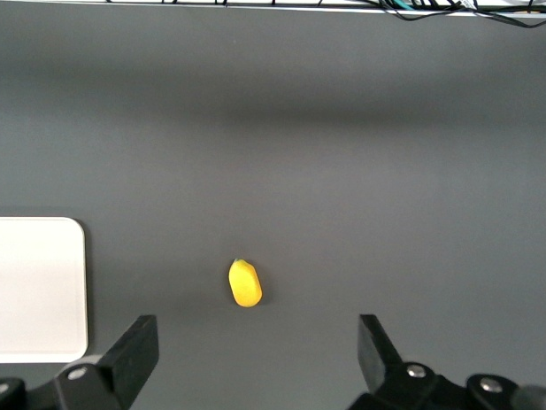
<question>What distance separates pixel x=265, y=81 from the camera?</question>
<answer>Its depth is about 0.590 metres.</answer>
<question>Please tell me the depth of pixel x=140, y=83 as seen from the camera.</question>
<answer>0.590 metres.</answer>
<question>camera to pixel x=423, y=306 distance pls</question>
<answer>The camera is 0.622 metres from pixel x=423, y=306.</answer>
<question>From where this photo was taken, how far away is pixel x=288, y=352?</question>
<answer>Pixel x=288, y=352 sits about 0.633 metres away.</answer>
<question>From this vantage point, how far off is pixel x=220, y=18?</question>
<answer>It's about 0.583 metres away.</answer>
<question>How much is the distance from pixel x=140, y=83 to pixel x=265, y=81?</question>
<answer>Estimated: 0.210 metres.</answer>
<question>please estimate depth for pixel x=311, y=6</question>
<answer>Looks like 0.583 metres.</answer>
